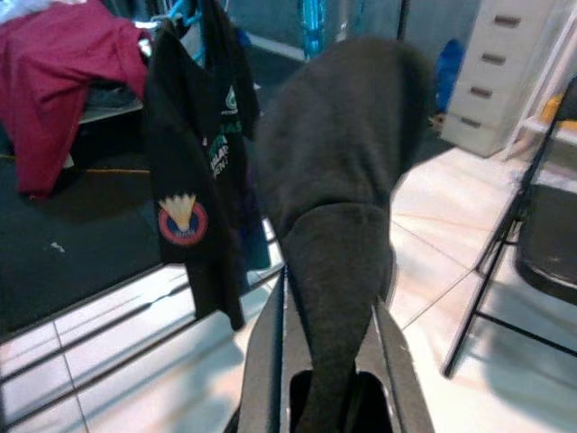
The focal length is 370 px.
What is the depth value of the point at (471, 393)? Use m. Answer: It's about 0.843 m away.
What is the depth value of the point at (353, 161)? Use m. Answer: It's about 0.106 m away.
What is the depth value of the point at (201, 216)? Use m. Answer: It's about 0.615 m away.
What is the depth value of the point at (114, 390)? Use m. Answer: It's about 0.815 m away.
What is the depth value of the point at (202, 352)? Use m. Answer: It's about 0.886 m away.
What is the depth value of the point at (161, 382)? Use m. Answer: It's about 0.830 m away.
